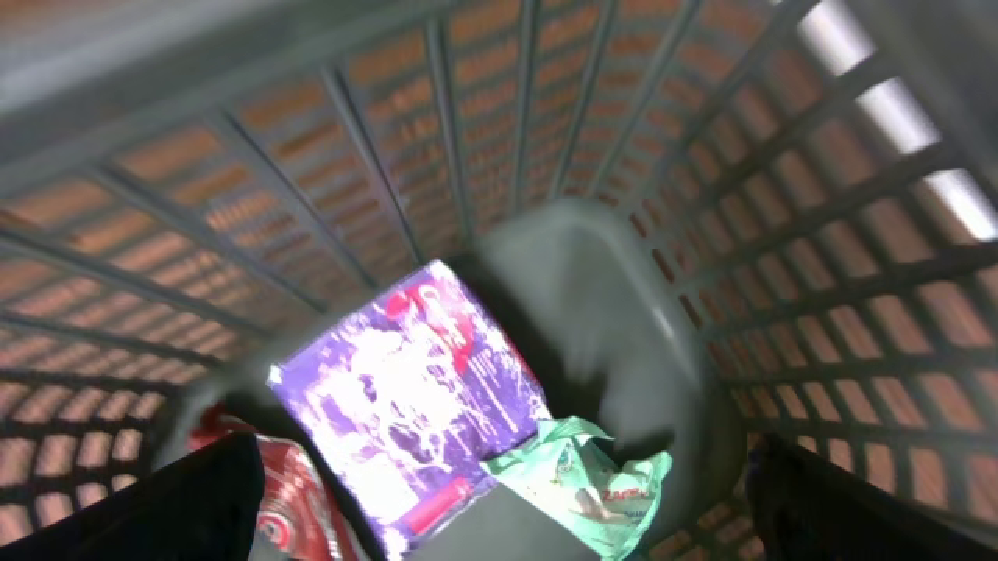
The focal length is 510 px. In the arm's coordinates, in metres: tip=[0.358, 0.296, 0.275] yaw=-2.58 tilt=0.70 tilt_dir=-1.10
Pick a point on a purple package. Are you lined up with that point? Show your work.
Purple package: pixel (410, 391)
Where the gripper would land if lowered vertically: (474, 422)
Error right in the picture ≈ -0.035 m
Error up in the picture ≈ 0.016 m
Picture right, in the arm's axes = (cos(yaw), sin(yaw)) = (cos(-2.58), sin(-2.58)) = (-0.846, -0.533)
Picture up, in the arm's axes = (-sin(yaw), cos(yaw)) = (0.533, -0.846)
Move = error right · picture right + error up · picture up = -0.035 · (-0.846, -0.533) + 0.016 · (0.533, -0.846) = (0.038, 0.005) m
Goal = tip + move = (0.358, 0.296) + (0.038, 0.005) = (0.396, 0.301) m
Distance to move = √(0.038² + 0.005²) = 0.038 m
Lined up (within 0.02 m)? 0.038 ≥ 0.02, so no
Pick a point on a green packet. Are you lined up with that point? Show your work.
Green packet: pixel (559, 472)
Where the gripper would land if lowered vertically: (474, 422)
Error right in the picture ≈ 0.048 m
Error up in the picture ≈ -0.028 m
Picture right, in the arm's axes = (cos(yaw), sin(yaw)) = (cos(-2.58), sin(-2.58)) = (-0.846, -0.533)
Picture up, in the arm's axes = (-sin(yaw), cos(yaw)) = (0.533, -0.846)
Move = error right · picture right + error up · picture up = 0.048 · (-0.846, -0.533) + (-0.028) · (0.533, -0.846) = (-0.056, -0.002) m
Goal = tip + move = (0.358, 0.296) + (-0.056, -0.002) = (0.302, 0.294) m
Distance to move = √((-0.056)² + (-0.002)²) = 0.056 m
Lined up (within 0.02 m)? 0.056 ≥ 0.02, so no
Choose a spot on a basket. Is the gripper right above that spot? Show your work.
Basket: pixel (714, 153)
Where the gripper would land if lowered vertically: (474, 422)
Error right in the picture ≈ 0.116 m
Error up in the picture ≈ 0.132 m
Picture right, in the arm's axes = (cos(yaw), sin(yaw)) = (cos(-2.58), sin(-2.58)) = (-0.846, -0.533)
Picture up, in the arm's axes = (-sin(yaw), cos(yaw)) = (0.533, -0.846)
Move = error right · picture right + error up · picture up = 0.116 · (-0.846, -0.533) + 0.132 · (0.533, -0.846) = (-0.028, -0.174) m
Goal = tip + move = (0.358, 0.296) + (-0.028, -0.174) = (0.330, 0.122) m
Distance to move = √((-0.028)² + (-0.174)²) = 0.176 m
Lined up (within 0.02 m)? 0.176 ≥ 0.02, so no
